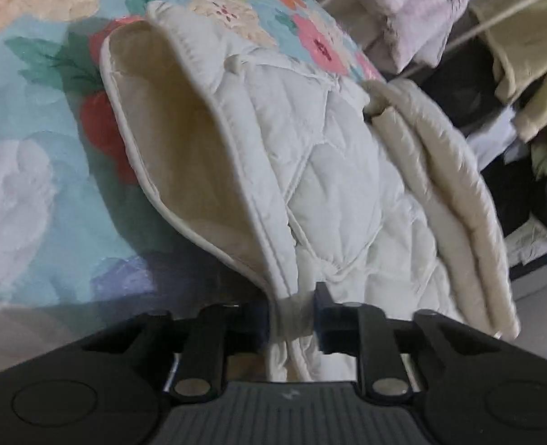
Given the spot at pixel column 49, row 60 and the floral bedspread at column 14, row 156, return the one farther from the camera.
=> The spot at pixel column 49, row 60.
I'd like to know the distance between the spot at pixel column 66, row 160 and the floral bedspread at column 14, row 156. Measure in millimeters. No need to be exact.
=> 27 millimetres.
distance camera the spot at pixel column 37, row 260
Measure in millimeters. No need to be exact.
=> 108 millimetres.
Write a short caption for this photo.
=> Quilted garment on floral fabric
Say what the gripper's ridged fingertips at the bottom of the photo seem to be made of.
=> They seem to be made of rubber or a similar soft plastic.
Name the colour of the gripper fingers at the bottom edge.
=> The gripper fingers are black.
